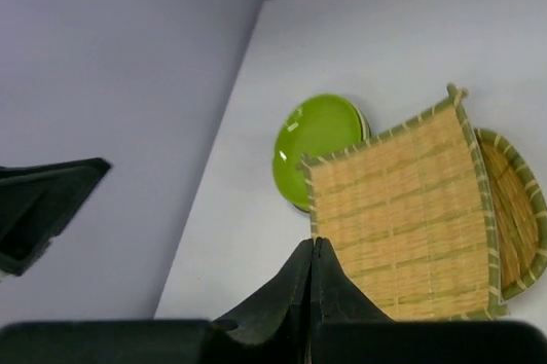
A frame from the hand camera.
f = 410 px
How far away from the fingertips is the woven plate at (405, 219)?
11.0 inches
